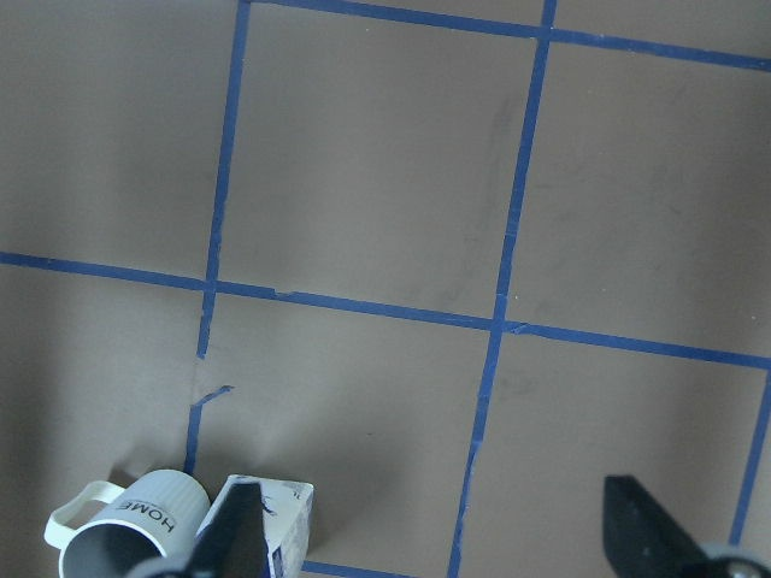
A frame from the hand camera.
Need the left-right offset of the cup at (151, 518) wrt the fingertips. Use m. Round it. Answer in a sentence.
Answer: The left-right offset of the cup at (151, 518) with respect to the end effector is 0.19 m to the left.
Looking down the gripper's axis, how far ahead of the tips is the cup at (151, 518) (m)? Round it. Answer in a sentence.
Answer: The remaining forward travel before the fingers are even with the cup at (151, 518) is 0.24 m.
